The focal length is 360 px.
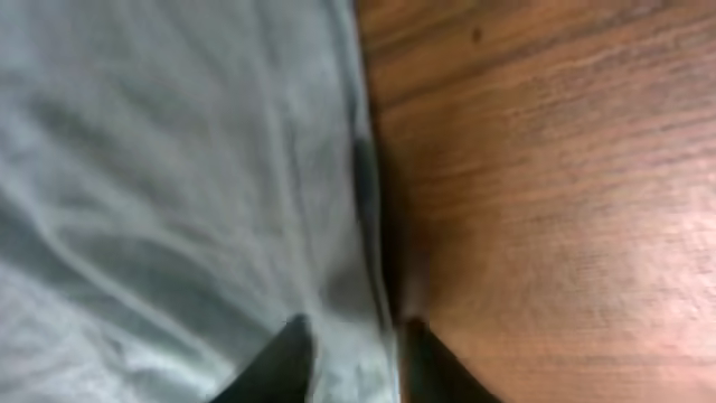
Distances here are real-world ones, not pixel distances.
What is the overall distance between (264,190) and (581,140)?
7.4cm

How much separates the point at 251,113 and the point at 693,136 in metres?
0.091

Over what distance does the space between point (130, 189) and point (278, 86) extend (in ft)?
0.207

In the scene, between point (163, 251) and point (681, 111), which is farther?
point (163, 251)

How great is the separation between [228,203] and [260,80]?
0.037 meters

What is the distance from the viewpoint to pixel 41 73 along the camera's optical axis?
10.5 centimetres

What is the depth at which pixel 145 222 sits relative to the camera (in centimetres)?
11.6

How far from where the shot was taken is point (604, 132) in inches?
2.75

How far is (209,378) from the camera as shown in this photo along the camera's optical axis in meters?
0.133

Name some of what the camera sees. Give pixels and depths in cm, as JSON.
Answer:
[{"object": "hem", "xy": [367, 213], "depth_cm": 9.0}]

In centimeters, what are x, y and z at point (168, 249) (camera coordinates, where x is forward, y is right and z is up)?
(11.7, -6.0, -1.6)

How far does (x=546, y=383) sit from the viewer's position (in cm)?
9.4

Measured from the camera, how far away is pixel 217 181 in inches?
3.99

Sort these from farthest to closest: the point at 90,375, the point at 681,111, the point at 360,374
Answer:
the point at 90,375, the point at 360,374, the point at 681,111

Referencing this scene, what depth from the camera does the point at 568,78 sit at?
0.069m

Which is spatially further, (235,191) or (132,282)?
(132,282)

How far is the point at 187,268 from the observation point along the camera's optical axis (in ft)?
0.386

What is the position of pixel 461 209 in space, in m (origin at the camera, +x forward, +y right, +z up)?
(0.085, 0.025, -0.002)
